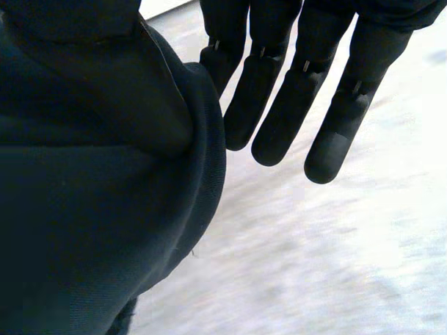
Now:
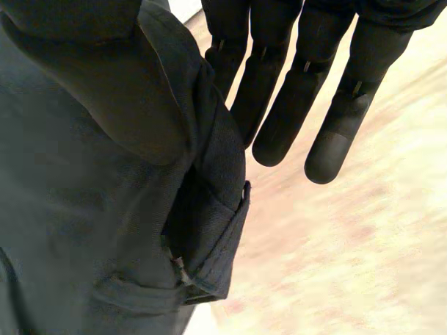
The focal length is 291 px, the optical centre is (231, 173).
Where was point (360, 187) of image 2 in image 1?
[256, 247]
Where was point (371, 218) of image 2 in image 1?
[266, 282]
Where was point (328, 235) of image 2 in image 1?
[219, 304]
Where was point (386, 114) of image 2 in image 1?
[281, 171]
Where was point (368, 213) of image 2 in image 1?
[263, 276]
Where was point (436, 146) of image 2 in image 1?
[326, 206]
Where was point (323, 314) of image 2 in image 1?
out of view
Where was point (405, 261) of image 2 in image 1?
[302, 333]
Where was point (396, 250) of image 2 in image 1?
[292, 320]
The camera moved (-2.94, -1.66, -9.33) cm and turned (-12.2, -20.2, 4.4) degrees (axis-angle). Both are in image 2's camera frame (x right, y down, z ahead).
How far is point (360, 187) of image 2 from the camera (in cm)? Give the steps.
Match in image 1: (256, 247)
Lens distortion: small
Corrected for the turn = (256, 247) rotated by (12.2, 20.2, -4.4) degrees = (369, 181)
Shift in x = 369 − 360 = 9 px, too small to triangulate
Estimated depth ≈ 59.7 cm
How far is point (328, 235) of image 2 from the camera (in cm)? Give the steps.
Match in image 1: (219, 304)
Lens distortion: small
Corrected for the turn = (219, 304) rotated by (12.2, 20.2, -4.4) degrees = (330, 236)
Shift in x = 330 − 328 = 2 px, too small to triangulate
Estimated depth ≈ 60.2 cm
